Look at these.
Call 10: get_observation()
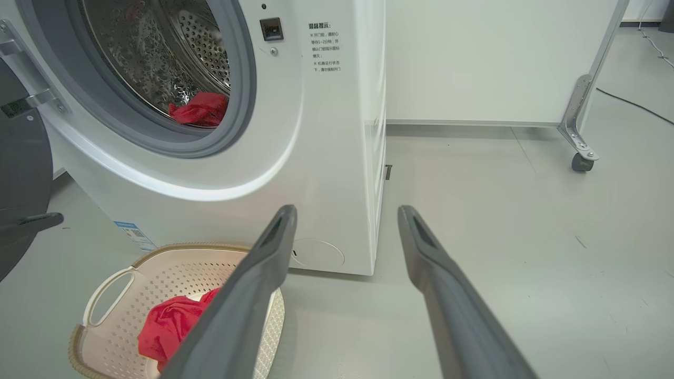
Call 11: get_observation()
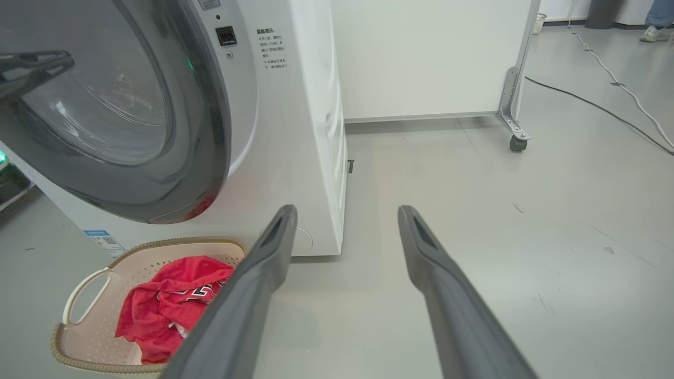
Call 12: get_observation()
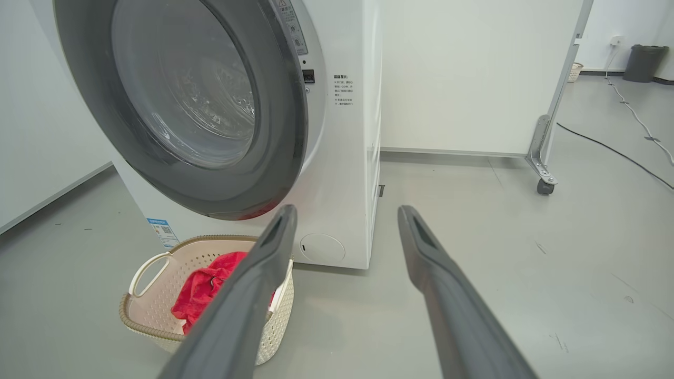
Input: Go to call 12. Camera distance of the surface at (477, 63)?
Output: 80.4 cm
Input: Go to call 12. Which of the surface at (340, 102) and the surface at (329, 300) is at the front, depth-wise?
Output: the surface at (340, 102)
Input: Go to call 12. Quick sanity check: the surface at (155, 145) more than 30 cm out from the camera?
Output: yes
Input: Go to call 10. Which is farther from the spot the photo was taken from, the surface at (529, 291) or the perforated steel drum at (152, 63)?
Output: the perforated steel drum at (152, 63)
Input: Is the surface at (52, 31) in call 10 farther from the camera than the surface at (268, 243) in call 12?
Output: yes
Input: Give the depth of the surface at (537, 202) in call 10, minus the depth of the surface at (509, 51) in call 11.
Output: -11.8 cm
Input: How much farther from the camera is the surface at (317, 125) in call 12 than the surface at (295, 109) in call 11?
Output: 8.3 cm
